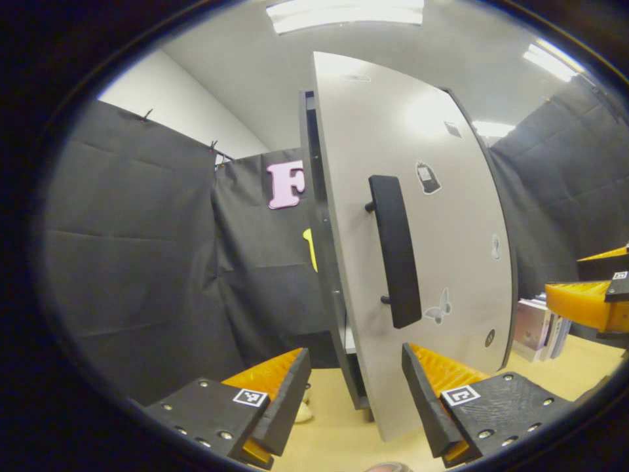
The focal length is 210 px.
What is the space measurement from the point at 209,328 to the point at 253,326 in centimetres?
22.9

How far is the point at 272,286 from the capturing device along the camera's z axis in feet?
3.203

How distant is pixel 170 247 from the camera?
0.809 m

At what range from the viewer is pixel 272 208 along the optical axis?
1113 millimetres

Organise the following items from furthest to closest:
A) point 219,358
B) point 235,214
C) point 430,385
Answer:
1. point 235,214
2. point 219,358
3. point 430,385

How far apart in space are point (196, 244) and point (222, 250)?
15.3 centimetres

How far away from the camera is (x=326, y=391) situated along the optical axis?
59.2 centimetres

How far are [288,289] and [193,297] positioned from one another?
1.529 feet

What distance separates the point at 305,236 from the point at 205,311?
2.149 feet

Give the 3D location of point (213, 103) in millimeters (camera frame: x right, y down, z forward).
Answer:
(-1223, -1655, 1687)

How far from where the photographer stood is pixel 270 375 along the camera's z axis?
102 millimetres

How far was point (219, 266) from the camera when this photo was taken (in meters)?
1.008

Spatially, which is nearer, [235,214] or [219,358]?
[219,358]

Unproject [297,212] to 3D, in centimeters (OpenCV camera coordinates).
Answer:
(-9.5, -14.4, 110.8)

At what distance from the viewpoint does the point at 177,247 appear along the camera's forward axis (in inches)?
33.09

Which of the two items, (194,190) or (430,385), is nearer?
(430,385)

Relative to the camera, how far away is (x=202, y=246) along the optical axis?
37.61 inches
